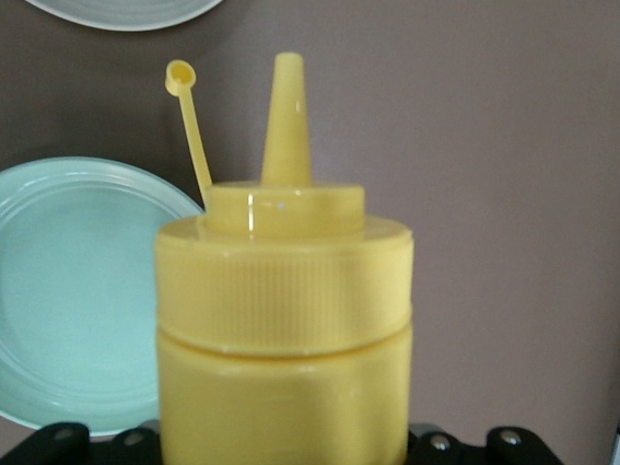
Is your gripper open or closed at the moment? It looks open, with its black fingers spread apart on either side of the view.
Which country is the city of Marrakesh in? Marrakesh is in Morocco.
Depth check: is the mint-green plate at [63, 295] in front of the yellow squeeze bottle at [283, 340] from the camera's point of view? No.
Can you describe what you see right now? A yellow squeeze bottle with a pointed nozzle stands close to the camera, with a mint-green plate behind it, part of a pale plate at the top, and black gripper parts along the bottom edge, all against a plain brownish-grey background.
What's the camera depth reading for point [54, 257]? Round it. Maybe 30 centimeters.
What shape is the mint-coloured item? It is round.
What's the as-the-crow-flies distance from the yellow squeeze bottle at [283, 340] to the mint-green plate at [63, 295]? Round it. Around 28 centimeters, point to point.
